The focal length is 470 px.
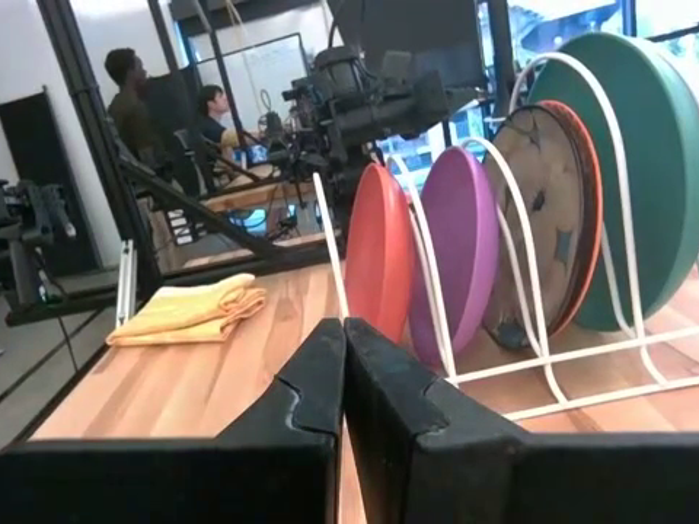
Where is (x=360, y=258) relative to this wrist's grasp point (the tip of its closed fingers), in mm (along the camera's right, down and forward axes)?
(7, -21, 317)

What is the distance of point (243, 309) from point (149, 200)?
0.291m

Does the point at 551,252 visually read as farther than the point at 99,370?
No

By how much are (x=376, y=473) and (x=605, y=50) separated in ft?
1.246

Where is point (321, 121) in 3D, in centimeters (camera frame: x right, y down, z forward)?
(-4.0, -19.4, 65.1)

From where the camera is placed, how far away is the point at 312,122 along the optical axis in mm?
659

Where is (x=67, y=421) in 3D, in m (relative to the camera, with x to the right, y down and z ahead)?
(-0.296, 0.168, 0.473)

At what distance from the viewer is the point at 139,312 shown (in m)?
0.681

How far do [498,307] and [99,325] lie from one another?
61.1 cm

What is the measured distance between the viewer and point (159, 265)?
792 millimetres

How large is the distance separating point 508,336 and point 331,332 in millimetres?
368

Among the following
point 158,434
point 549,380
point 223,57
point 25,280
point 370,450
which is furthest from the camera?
point 223,57

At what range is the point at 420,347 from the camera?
42.1 cm

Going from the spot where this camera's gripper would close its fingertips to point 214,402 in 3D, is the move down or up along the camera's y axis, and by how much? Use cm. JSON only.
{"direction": "down", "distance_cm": 12.0}

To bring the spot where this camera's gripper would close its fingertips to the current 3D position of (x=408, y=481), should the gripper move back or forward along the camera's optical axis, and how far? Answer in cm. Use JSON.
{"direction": "back", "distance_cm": 4.8}

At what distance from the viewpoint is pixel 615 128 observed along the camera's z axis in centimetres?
32.5

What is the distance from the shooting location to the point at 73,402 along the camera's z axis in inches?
19.96

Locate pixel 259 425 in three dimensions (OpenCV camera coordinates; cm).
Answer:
(-1.2, 2.1, 6.0)

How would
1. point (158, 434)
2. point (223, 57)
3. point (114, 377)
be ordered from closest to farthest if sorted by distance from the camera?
point (158, 434)
point (114, 377)
point (223, 57)

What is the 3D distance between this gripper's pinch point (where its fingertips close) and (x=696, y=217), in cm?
29.6

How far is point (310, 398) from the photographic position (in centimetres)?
6.8

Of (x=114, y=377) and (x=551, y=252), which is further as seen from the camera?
(x=114, y=377)

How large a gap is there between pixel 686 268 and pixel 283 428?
355mm

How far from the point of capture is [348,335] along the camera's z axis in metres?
0.095

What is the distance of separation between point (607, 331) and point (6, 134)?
4.905 metres

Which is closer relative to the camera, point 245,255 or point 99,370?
point 99,370

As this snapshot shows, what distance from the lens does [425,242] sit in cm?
34.9
